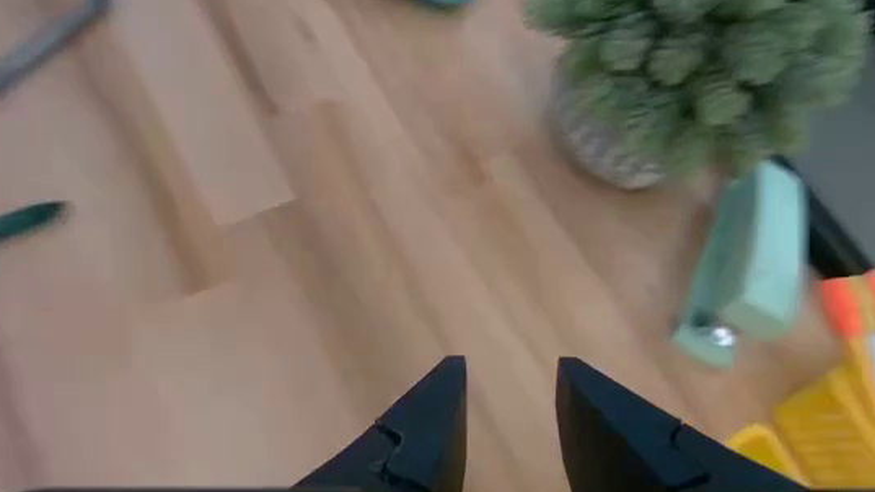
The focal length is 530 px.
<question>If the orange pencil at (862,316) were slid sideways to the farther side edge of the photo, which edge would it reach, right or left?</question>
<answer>left</answer>
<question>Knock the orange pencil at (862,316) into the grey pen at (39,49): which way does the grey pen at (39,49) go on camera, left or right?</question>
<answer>left</answer>
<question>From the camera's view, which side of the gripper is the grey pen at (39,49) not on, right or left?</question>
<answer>right</answer>
